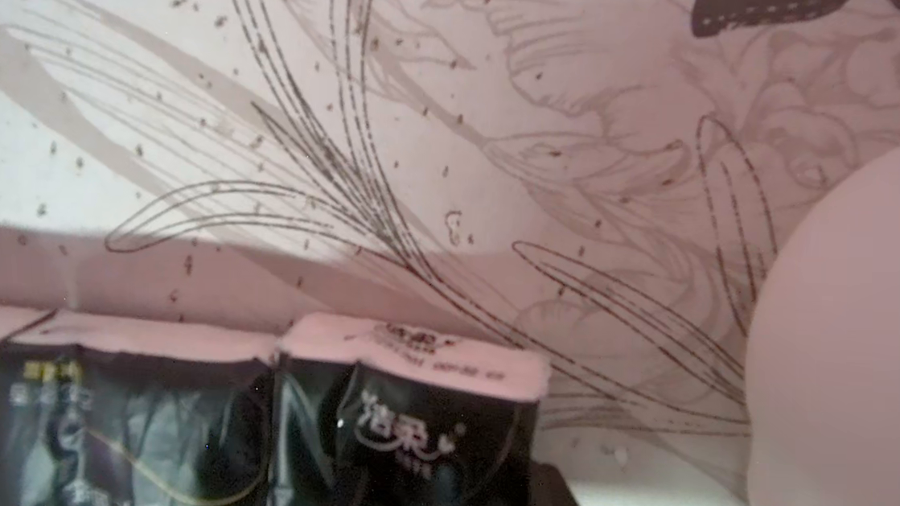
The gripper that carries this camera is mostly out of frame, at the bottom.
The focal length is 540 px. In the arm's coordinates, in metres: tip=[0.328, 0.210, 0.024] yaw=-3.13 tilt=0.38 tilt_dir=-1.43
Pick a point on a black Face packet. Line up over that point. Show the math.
Black Face packet: at (431, 418)
Spot straight below the gripper: (450, 498)
Error right in the picture ≈ -0.003 m
Error up in the picture ≈ 0.018 m
Picture right, in the arm's axes = (cos(yaw), sin(yaw)) = (cos(-3.13), sin(-3.13)) = (-1.000, -0.012)
Picture up, in the arm's axes = (-sin(yaw), cos(yaw)) = (0.012, -1.000)
Move = error right · picture right + error up · picture up = -0.003 · (-1.000, -0.012) + 0.018 · (0.012, -1.000) = (0.003, -0.018) m
Goal = tip + move = (0.328, 0.210) + (0.003, -0.018) = (0.331, 0.192) m
Length of the move = √(0.003² + (-0.018)²) = 0.018 m
Lined up before moving (within 0.02 m)? 0.018 < 0.02, so yes
